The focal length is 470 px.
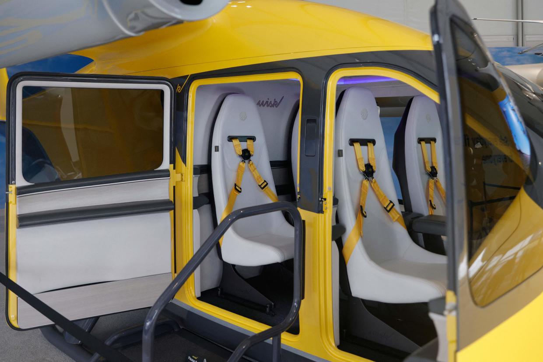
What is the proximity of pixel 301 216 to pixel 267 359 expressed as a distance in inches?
33.4

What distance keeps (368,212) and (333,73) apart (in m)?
0.81

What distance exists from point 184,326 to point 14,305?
1.06m

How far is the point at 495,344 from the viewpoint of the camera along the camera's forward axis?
3.66 ft

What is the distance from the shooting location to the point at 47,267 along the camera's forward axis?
2379mm

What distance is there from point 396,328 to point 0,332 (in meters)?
2.62

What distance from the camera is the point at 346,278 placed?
2.52 m

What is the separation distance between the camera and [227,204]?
118 inches

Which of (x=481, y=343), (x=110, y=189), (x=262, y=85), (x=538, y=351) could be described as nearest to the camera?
(x=481, y=343)

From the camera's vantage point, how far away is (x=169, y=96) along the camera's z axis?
2664mm

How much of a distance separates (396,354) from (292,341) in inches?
20.4

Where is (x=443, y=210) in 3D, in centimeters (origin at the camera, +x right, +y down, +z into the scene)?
(126, 22, 347)

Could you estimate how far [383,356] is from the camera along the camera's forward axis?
2273mm

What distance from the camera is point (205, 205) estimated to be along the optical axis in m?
3.13

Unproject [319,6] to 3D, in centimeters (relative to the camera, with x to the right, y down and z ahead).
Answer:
(25, -91, 245)

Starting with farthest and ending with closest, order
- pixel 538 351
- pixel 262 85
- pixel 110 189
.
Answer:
pixel 262 85 → pixel 110 189 → pixel 538 351

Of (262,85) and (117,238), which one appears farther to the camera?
(262,85)

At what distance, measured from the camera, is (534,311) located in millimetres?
1339

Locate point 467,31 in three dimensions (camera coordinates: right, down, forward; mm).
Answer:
(488, -371, 1171)

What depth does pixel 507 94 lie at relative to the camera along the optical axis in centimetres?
146

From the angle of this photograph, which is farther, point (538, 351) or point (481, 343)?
point (538, 351)

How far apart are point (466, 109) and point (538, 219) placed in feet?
1.93

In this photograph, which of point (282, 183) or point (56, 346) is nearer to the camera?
point (56, 346)
